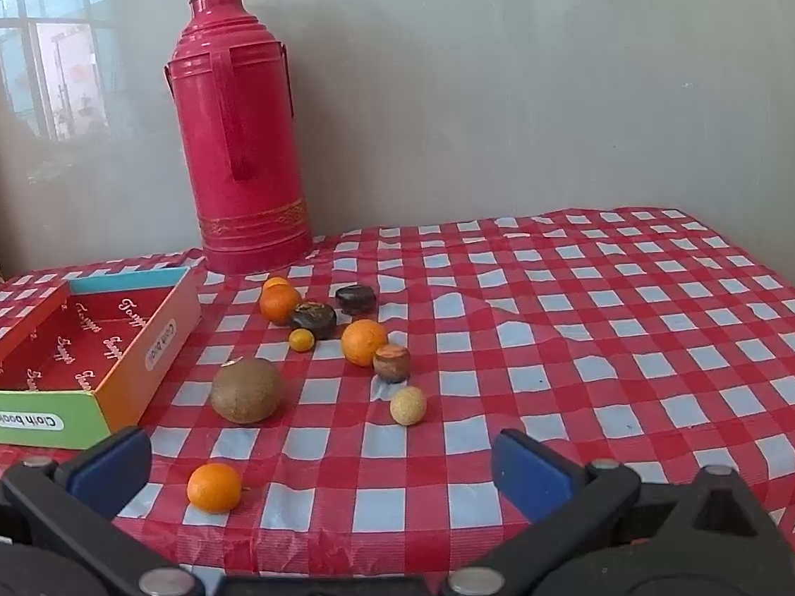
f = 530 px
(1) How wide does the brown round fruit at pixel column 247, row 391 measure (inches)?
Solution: 2.2 inches
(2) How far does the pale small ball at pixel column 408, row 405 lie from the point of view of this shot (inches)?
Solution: 13.8 inches
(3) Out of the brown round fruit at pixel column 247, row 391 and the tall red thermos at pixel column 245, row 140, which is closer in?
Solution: The brown round fruit
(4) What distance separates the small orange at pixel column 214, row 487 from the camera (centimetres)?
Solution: 30.0 centimetres
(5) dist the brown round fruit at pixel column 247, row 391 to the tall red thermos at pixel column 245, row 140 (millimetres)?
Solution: 340 millimetres
